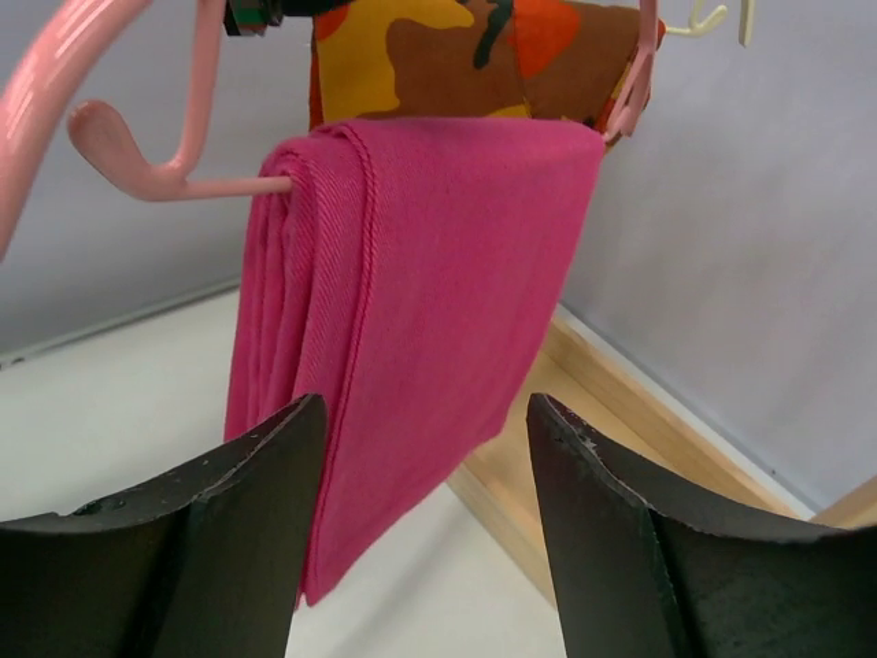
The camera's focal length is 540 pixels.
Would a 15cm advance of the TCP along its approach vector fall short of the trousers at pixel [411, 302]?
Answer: no
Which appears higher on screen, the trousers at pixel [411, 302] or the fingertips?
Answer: the trousers at pixel [411, 302]
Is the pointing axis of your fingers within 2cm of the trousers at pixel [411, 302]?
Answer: no
